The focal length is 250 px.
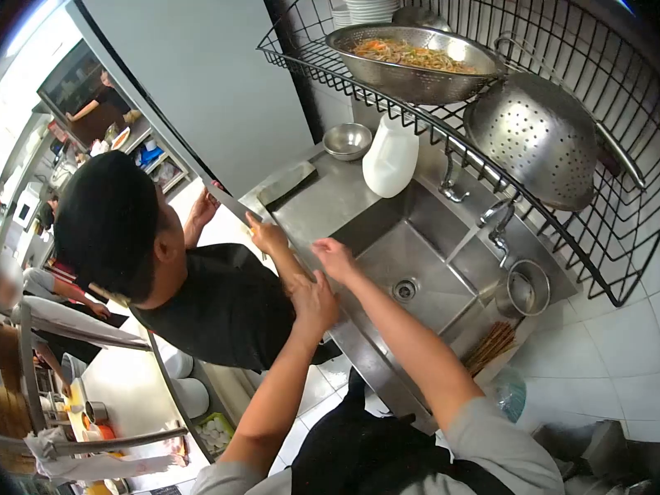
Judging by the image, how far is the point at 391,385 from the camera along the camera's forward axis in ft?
1.86

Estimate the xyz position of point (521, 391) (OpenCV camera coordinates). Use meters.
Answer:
(0.736, 0.537, 0.638)

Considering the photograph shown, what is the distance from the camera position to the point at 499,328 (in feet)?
1.79

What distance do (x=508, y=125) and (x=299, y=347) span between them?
0.45m

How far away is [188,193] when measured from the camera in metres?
1.81

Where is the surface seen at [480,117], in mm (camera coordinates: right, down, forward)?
(212, -188, 276)

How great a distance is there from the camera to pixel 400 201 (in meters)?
1.00

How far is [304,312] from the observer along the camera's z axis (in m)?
0.45

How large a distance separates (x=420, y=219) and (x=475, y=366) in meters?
0.62

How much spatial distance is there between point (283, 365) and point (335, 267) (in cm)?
22.1

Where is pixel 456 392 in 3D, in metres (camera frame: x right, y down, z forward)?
(0.168, 0.190, 0.263)

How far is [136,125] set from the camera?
152.1 cm

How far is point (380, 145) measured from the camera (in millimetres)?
629

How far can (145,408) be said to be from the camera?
57.2cm

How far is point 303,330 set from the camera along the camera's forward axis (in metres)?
0.42

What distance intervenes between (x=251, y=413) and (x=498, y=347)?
23.50 inches
